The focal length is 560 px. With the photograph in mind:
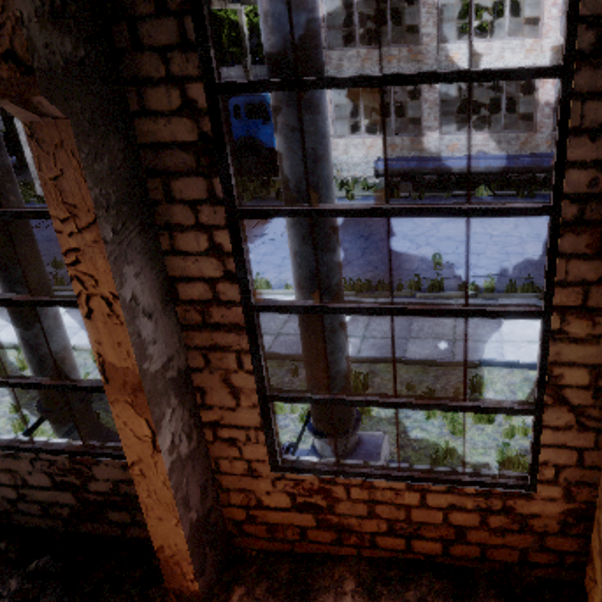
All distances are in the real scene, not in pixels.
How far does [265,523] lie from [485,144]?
19.7m

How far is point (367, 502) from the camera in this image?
6.32 m

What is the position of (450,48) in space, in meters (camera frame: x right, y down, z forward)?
(5.89, -9.91, 21.18)

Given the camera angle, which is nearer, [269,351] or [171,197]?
[171,197]

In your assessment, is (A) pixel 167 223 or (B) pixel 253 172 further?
(B) pixel 253 172

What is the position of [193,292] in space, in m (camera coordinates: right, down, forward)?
(-1.01, -0.10, 5.65)

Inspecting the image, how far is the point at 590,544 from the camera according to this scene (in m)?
5.77

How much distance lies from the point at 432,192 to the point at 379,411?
46.7 ft

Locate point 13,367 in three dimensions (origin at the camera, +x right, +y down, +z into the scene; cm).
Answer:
(-619, 143, 1316)

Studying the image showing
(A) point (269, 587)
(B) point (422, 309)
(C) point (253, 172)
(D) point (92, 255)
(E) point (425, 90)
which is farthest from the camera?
(C) point (253, 172)

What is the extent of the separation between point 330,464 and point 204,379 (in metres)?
1.70

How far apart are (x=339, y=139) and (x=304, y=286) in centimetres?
1894

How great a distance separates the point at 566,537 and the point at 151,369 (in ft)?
15.2

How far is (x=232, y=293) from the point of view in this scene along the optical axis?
5.54m

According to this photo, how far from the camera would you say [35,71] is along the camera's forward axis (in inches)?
155

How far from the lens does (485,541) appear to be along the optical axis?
6.13 meters

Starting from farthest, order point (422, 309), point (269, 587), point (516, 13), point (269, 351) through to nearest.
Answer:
point (516, 13), point (269, 351), point (269, 587), point (422, 309)

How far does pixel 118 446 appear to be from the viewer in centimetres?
717

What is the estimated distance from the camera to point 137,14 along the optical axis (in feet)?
15.0

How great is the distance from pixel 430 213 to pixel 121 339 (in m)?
2.88

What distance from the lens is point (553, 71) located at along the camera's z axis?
12.9 ft

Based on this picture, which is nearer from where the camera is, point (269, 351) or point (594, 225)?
point (594, 225)

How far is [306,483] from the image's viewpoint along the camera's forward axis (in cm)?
643
